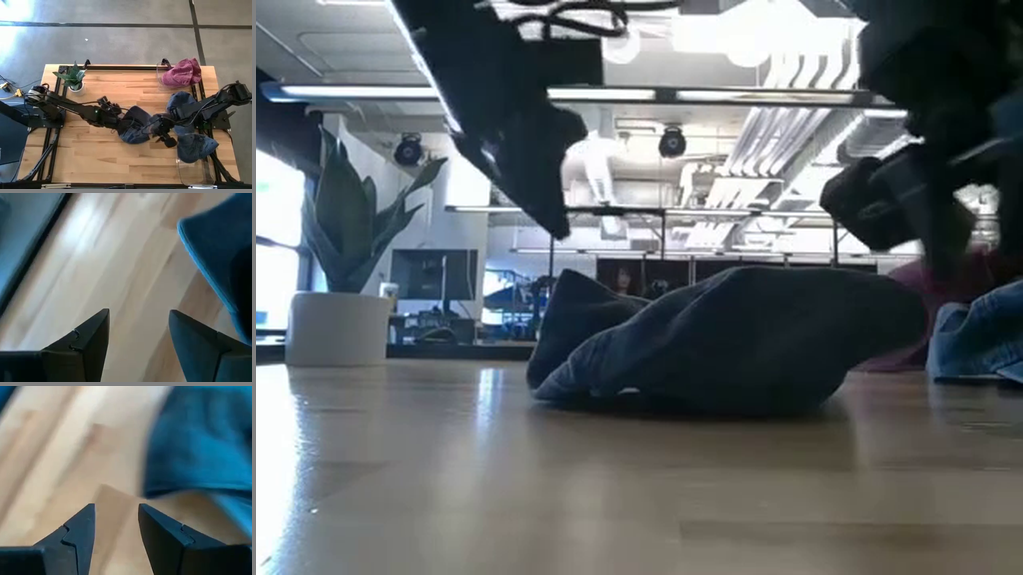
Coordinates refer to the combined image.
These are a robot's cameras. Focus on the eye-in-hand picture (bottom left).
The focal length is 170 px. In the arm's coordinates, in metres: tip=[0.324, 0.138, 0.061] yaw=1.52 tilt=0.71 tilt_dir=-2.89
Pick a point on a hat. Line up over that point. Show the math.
Hat: pixel (210, 444)
Going straight down, the gripper lands at: (129, 519)
Error right in the picture ≈ 0.079 m
Error up in the picture ≈ 0.065 m
Picture right, in the arm's axes = (cos(yaw), sin(yaw)) = (cos(1.52), sin(1.52)) = (0.051, 0.999)
Picture up, in the arm's axes = (-sin(yaw), cos(yaw)) = (-0.999, 0.051)
Move = error right · picture right + error up · picture up = 0.079 · (0.051, 0.999) + 0.065 · (-0.999, 0.051) = (-0.061, 0.082) m
Goal = tip + move = (0.324, 0.138) + (-0.061, 0.082) = (0.263, 0.220) m
Length of the move = √((-0.061)² + 0.082²) = 0.102 m
Lined up before moving (within 0.02 m)? 0.102 ≥ 0.02, so no
